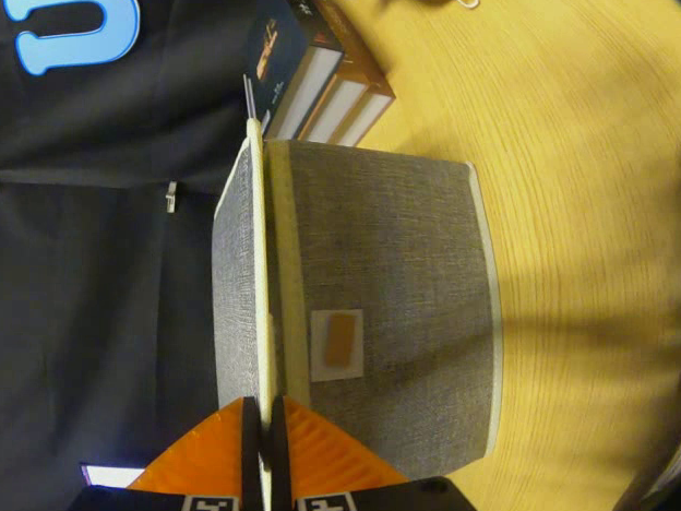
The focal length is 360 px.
1. From the camera's viewpoint, is the point at column 325, row 221 closer in than the point at column 370, row 75?
Yes
2. Which of the two, the point at column 486, row 405 or the point at column 222, row 159, is further from the camera?
The point at column 222, row 159
3. Please tell me the depth of the point at column 379, row 480 as seen from the camera. [m]
Around 0.081 m
4. From the camera, how far is the point at column 382, row 106? [m]
Around 0.362 m
